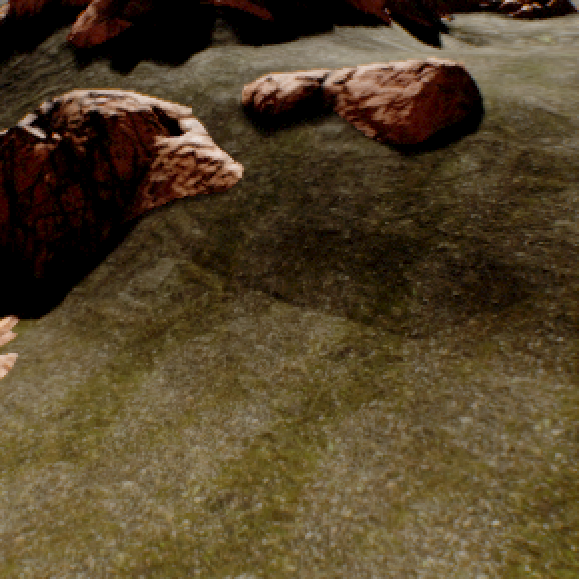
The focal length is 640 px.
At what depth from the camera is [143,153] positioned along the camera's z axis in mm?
13989

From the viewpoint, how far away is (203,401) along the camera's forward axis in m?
9.49

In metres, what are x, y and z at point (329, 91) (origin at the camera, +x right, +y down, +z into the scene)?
(0.85, -4.56, 14.44)

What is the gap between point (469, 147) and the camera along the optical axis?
41.0 ft

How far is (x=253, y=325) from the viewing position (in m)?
10.7

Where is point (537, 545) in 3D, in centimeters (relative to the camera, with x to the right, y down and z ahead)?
(240, 250, 718)

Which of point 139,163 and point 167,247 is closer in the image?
point 167,247

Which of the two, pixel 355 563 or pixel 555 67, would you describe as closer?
pixel 355 563

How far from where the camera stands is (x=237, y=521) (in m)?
7.59

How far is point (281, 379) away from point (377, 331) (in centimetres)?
168

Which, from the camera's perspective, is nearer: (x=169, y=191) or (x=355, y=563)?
(x=355, y=563)

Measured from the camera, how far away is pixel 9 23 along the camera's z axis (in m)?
22.7

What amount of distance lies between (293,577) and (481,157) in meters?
8.31

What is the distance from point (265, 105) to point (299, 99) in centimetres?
79

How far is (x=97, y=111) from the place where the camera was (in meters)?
14.1

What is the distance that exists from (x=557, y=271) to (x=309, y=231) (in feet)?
13.1

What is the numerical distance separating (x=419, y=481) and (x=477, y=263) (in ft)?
12.9

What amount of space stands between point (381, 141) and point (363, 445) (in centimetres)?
678

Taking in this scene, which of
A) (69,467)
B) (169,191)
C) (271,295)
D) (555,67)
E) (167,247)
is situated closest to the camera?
(69,467)

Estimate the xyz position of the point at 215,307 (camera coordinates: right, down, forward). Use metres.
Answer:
(-1.34, 0.27, 11.13)

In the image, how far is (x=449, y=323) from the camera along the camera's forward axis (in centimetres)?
1000

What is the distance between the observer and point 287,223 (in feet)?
39.7

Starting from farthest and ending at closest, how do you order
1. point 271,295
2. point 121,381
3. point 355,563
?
1. point 271,295
2. point 121,381
3. point 355,563
